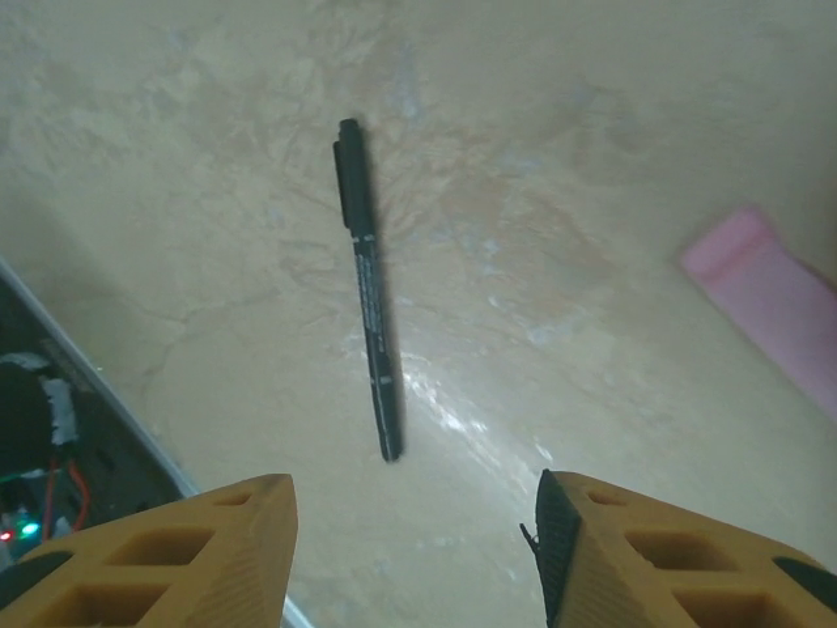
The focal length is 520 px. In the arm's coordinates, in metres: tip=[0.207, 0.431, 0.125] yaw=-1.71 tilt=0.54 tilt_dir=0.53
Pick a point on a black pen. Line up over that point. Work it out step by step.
Black pen: at (349, 153)
Where the gripper would land: (522, 384)
Offset right in the image ≈ -0.068 m
Offset up in the image ≈ 0.091 m
Image right, in the arm's axes = (cos(yaw), sin(yaw)) = (cos(-1.71), sin(-1.71)) = (-0.139, -0.990)
Image up, in the arm's axes = (-sin(yaw), cos(yaw)) = (0.990, -0.139)
Move = offset right × image right + offset up × image up = -0.068 × (-0.139, -0.990) + 0.091 × (0.990, -0.139) = (0.100, 0.055) m
Goal = tip + move = (0.207, 0.431) + (0.100, 0.055) = (0.307, 0.486) m
Length of the move = √(0.100² + 0.055²) = 0.114 m
Lined up before moving (within 0.02 m)? 0.114 ≥ 0.02, so no
